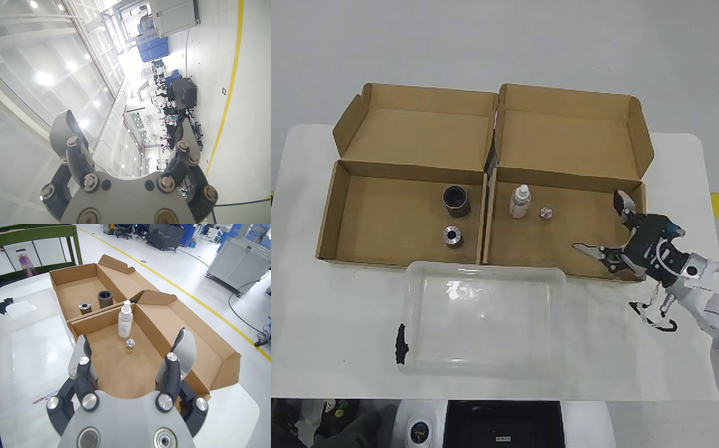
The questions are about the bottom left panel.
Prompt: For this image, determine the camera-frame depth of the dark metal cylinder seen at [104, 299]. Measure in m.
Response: 0.343 m

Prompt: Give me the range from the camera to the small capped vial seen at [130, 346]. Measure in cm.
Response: 28.6 cm

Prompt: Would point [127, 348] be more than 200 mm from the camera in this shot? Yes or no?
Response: Yes

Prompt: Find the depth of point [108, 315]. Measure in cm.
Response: 32.9 cm

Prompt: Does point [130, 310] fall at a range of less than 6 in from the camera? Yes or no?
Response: No

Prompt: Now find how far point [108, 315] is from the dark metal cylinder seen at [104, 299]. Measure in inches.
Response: 2.4 in

